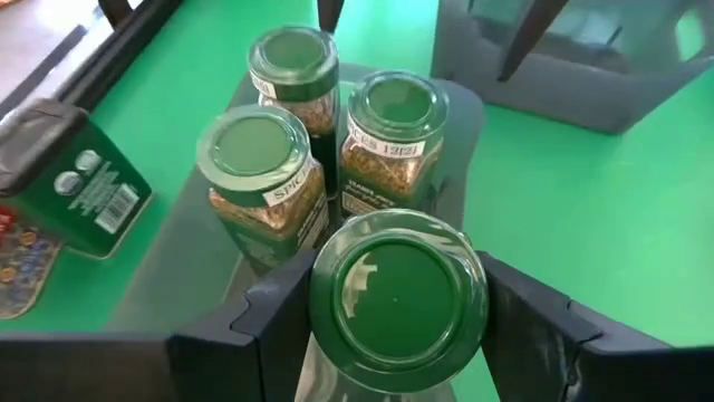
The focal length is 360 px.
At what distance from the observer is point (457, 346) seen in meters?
0.083

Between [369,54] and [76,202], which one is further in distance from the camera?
[369,54]

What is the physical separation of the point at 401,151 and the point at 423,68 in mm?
207

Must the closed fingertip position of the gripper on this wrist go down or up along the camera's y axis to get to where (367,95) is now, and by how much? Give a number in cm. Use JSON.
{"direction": "up", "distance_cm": 6.7}

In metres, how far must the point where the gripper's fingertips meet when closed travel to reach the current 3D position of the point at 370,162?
0.065

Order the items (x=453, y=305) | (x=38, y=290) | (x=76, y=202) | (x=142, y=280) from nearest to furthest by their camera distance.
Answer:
(x=453, y=305), (x=142, y=280), (x=76, y=202), (x=38, y=290)

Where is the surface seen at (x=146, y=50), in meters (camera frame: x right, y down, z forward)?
(-0.201, -0.145, 0.337)

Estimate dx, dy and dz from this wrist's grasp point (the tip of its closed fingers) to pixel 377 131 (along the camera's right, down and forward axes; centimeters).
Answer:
(-0.3, -5.0, 4.1)

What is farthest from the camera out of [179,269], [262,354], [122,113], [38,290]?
[122,113]

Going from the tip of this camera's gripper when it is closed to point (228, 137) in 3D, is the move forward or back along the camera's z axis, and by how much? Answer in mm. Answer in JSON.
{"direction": "forward", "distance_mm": 34}

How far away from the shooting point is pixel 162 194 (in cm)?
26.1

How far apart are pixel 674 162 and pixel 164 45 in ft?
1.499

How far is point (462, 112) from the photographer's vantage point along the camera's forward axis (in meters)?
0.208

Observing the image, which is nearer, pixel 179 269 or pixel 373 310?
pixel 373 310

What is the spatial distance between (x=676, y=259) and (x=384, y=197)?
219mm

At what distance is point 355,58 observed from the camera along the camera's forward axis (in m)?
0.335

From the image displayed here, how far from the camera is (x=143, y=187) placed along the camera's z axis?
9.77 inches

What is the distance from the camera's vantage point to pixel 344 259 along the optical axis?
8.7cm

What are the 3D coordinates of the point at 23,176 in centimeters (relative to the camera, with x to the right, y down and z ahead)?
(-16.0, -1.3, 17.0)

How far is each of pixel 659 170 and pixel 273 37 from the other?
303 millimetres

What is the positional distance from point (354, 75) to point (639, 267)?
0.743ft

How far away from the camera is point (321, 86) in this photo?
17.0 centimetres

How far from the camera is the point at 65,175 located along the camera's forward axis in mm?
188

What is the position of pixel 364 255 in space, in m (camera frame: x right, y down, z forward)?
(0.001, 0.012, 0.087)

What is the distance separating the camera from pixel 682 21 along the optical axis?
27.8 cm

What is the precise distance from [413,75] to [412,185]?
5.1 cm

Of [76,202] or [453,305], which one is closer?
[453,305]
